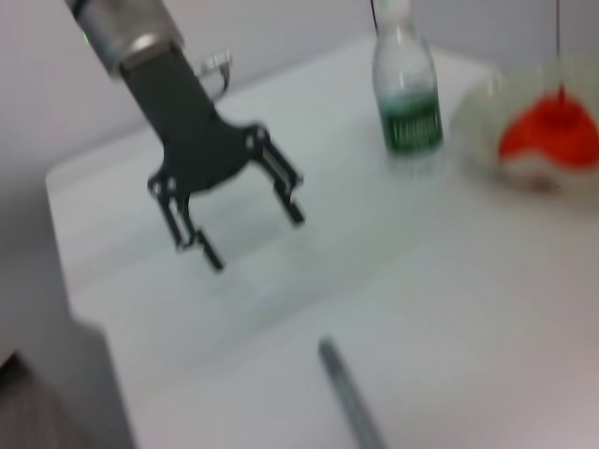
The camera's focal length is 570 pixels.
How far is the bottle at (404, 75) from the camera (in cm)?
52.5
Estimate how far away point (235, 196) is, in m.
0.653
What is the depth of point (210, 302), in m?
0.507
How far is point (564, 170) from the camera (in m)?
0.452
